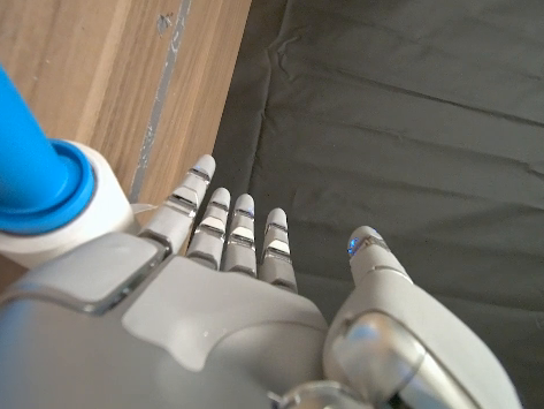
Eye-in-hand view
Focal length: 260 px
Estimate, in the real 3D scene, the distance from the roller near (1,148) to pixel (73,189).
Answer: ~1.1 in.
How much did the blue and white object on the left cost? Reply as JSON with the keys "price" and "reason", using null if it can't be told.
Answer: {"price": null, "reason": "The photo doesn't show what the object cost."}
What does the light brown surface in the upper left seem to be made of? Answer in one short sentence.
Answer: It seems to be made of wood, or something with a wood-grain finish.
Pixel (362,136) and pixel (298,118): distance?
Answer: ~5.3 in.
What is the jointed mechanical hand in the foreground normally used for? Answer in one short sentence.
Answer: It is normally used for grasping and handling objects.
